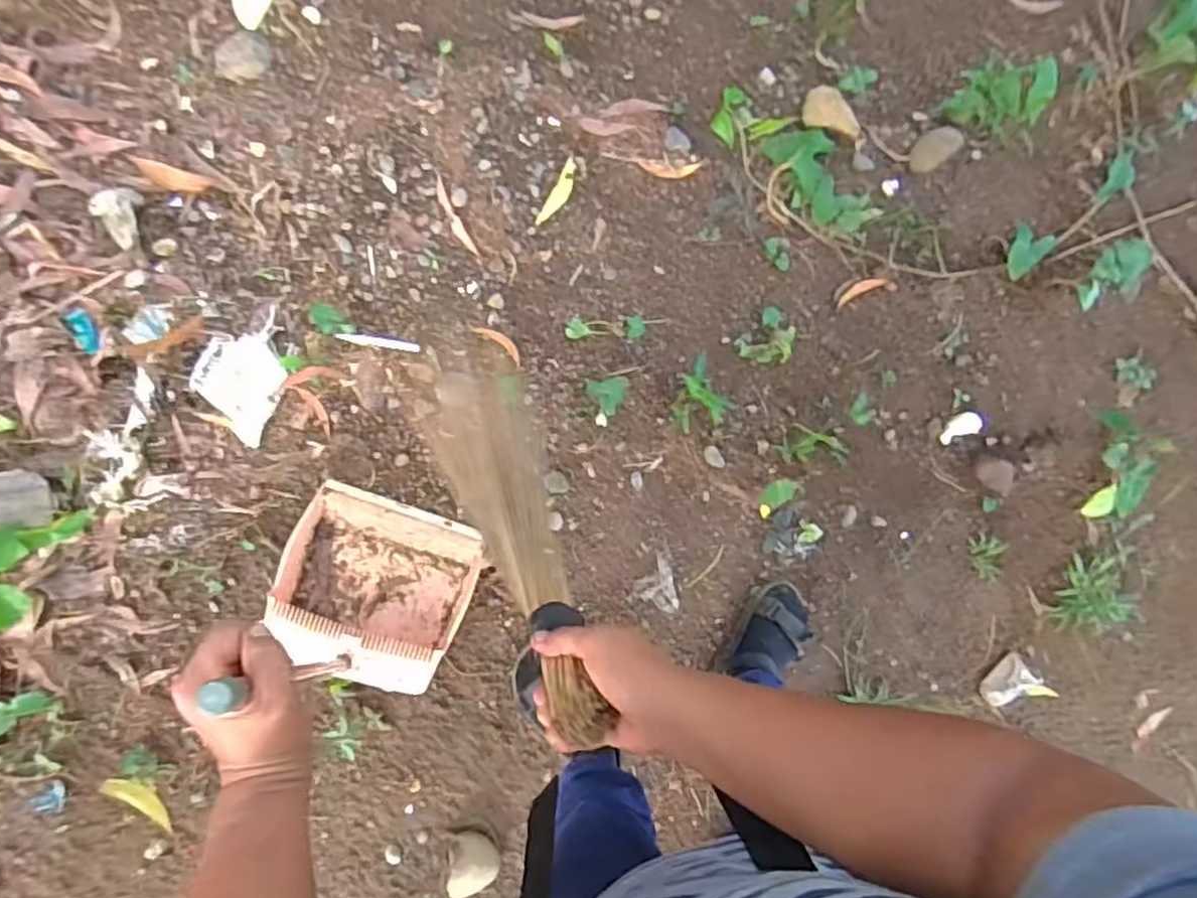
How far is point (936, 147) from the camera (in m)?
1.20
